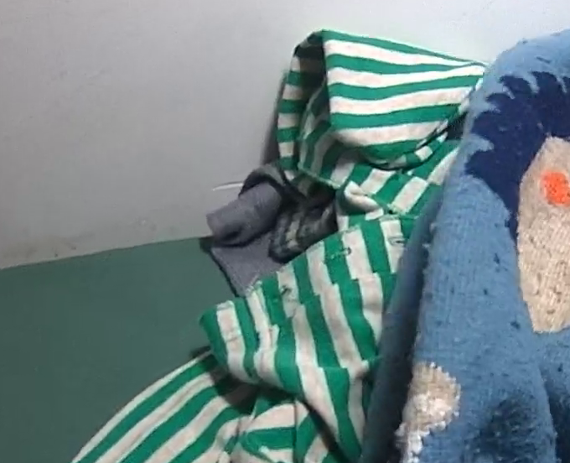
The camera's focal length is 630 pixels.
Which is closest to the camera between pixel column 502, row 429 and pixel column 230, row 191?
Answer: pixel column 502, row 429
i need the depth for pixel column 38, row 159
Answer: roughly 0.380 m
For this image, determine the depth of pixel column 95, row 13.
Answer: roughly 0.339 m
how far away is pixel column 67, row 342 from pixel column 95, row 13
Answer: roughly 0.187 m
how far is pixel column 38, row 159 from pixel column 73, row 89 in real life
Answer: roughly 0.052 m
how far away is pixel column 215, row 295 from the camera in this shot
Answer: roughly 0.377 m
What is the distance between the camera and pixel column 73, row 89?
Answer: roughly 0.362 m
Distance between pixel column 502, row 429 and pixel column 215, row 295 please
Answer: roughly 0.260 m
